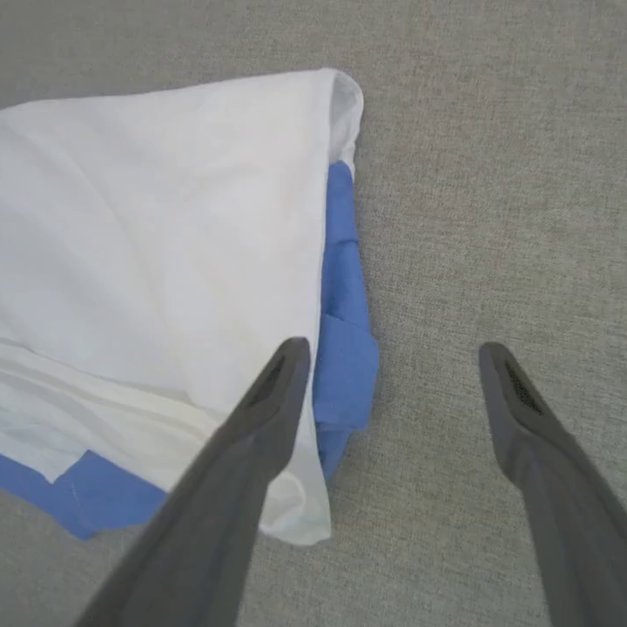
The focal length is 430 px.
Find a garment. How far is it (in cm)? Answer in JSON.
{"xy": [83, 253], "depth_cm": 18.0}
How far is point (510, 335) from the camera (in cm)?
15.3
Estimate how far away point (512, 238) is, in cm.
16.0
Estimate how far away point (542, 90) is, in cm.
17.0
